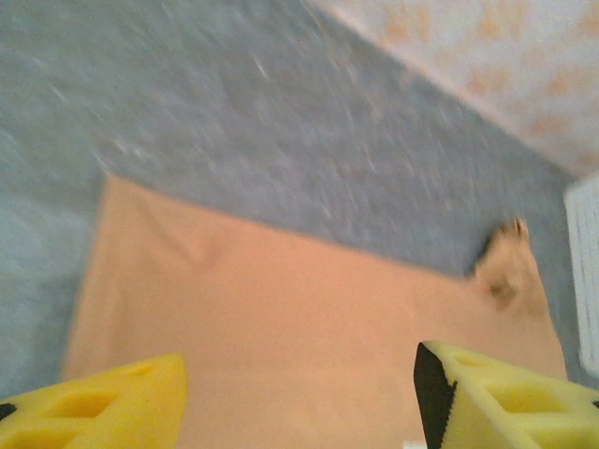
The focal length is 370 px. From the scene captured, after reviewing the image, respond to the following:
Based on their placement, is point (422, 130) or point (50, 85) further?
point (422, 130)

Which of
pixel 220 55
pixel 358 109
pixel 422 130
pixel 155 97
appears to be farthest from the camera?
pixel 422 130

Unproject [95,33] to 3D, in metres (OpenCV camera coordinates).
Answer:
(-0.144, -0.139, 0.263)

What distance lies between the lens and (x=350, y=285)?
0.34m

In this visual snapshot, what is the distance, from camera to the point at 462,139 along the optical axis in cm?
47.1

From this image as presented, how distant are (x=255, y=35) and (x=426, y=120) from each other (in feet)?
0.74

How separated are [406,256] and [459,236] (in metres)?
0.09

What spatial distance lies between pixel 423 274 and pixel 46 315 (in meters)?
0.34

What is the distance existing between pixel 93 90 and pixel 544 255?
58.9 cm

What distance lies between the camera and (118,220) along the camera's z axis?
0.827 ft

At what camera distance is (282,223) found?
31.7cm

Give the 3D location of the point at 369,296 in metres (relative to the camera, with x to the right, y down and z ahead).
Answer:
(0.071, 0.068, 0.353)

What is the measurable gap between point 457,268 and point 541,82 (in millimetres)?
251

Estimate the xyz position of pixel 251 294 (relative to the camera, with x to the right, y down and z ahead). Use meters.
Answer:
(-0.035, 0.055, 0.293)

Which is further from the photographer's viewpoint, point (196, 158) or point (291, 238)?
point (291, 238)

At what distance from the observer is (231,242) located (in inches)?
11.46

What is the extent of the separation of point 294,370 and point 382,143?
0.25 m

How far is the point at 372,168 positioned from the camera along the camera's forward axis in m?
0.38

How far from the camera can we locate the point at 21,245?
0.730 ft

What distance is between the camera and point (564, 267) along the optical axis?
553 mm

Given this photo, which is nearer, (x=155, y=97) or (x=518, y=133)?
(x=155, y=97)

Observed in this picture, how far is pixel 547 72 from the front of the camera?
426 mm

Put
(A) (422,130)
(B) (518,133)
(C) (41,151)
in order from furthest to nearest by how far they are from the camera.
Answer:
1. (B) (518,133)
2. (A) (422,130)
3. (C) (41,151)
